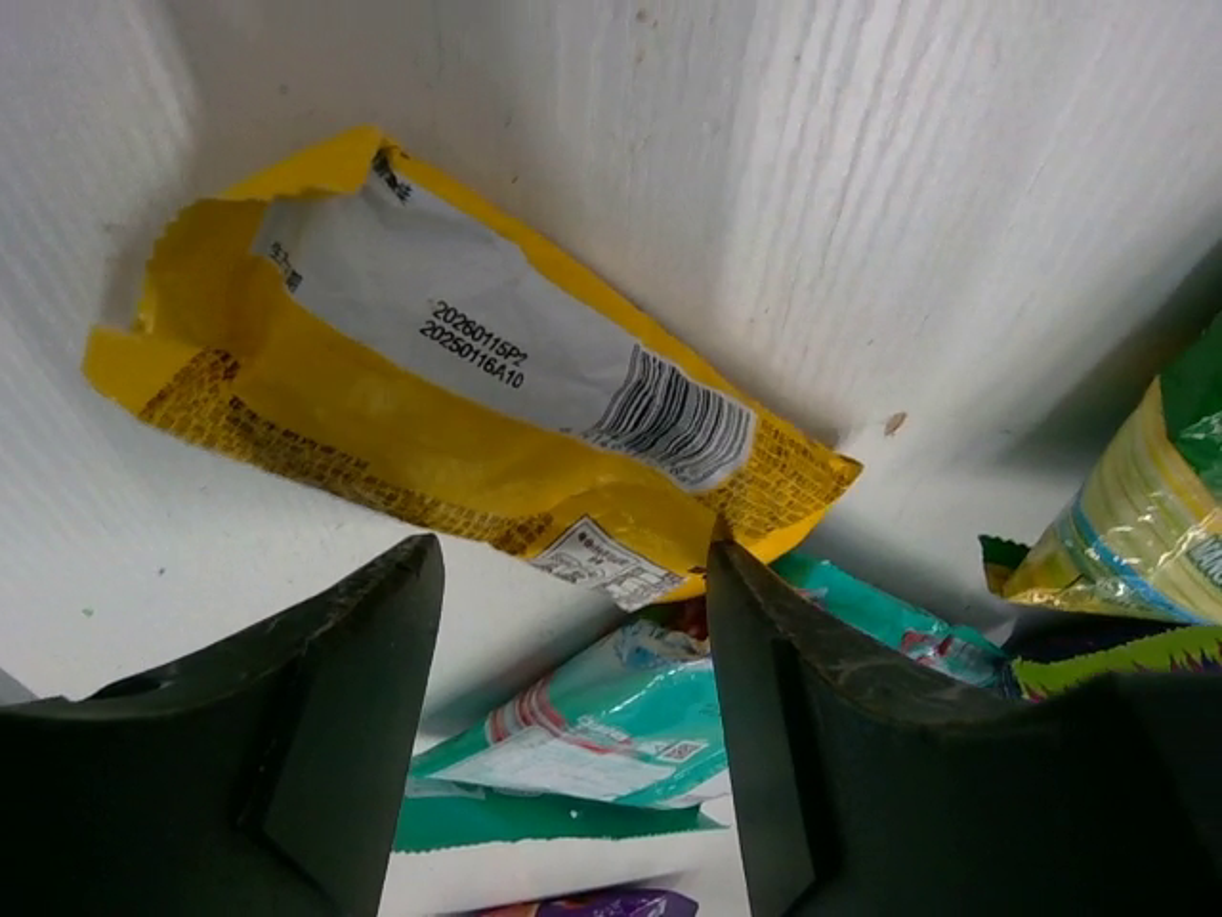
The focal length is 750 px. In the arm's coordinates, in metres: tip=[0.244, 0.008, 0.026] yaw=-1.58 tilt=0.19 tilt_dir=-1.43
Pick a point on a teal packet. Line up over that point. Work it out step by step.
Teal packet: pixel (631, 726)
Going straight down, the gripper lands at: (569, 550)
Offset right in the image ≈ 0.013 m
Offset up in the image ≈ -0.071 m
Image right, in the arm's axes = (cos(yaw), sin(yaw)) = (cos(-1.58), sin(-1.58)) = (-0.009, -1.000)
Image up, in the arm's axes = (-sin(yaw), cos(yaw)) = (1.000, -0.009)
Move = offset right × image right + offset up × image up = 0.013 × (-0.009, -1.000) + (-0.071) × (1.000, -0.009) = (-0.071, -0.012) m
Goal = tip + move = (0.244, 0.008) + (-0.071, -0.012) = (0.173, -0.004) m
Distance to move = √((-0.071)² + (-0.012)²) = 0.072 m
Already lined up (within 0.02 m)? 0.072 ≥ 0.02, so no
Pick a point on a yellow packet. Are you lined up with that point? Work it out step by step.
Yellow packet: pixel (440, 411)
Going straight down, the gripper lands at: (569, 550)
Offset right in the image ≈ -0.017 m
Offset up in the image ≈ 0.050 m
Image right, in the arm's axes = (cos(yaw), sin(yaw)) = (cos(-1.58), sin(-1.58)) = (-0.009, -1.000)
Image up, in the arm's axes = (-sin(yaw), cos(yaw)) = (1.000, -0.009)
Move = offset right × image right + offset up × image up = -0.017 × (-0.009, -1.000) + 0.050 × (1.000, -0.009) = (0.050, 0.017) m
Goal = tip + move = (0.244, 0.008) + (0.050, 0.017) = (0.294, 0.025) m
Distance to move = √(0.050² + 0.017²) = 0.053 m
Lined up (within 0.02 m)? 0.053 ≥ 0.02, so no
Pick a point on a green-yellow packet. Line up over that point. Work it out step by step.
Green-yellow packet: pixel (1146, 507)
Going straight down, the gripper lands at: (569, 550)
Offset right in the image ≈ 0.105 m
Offset up in the image ≈ 0.015 m
Image right, in the arm's axes = (cos(yaw), sin(yaw)) = (cos(-1.58), sin(-1.58)) = (-0.009, -1.000)
Image up, in the arm's axes = (-sin(yaw), cos(yaw)) = (1.000, -0.009)
Move = offset right × image right + offset up × image up = 0.105 × (-0.009, -1.000) + 0.015 × (1.000, -0.009) = (0.014, -0.105) m
Goal = tip + move = (0.244, 0.008) + (0.014, -0.105) = (0.258, -0.097) m
Distance to move = √(0.014² + (-0.105)²) = 0.106 m
Already lined up (within 0.02 m)? 0.106 ≥ 0.02, so no
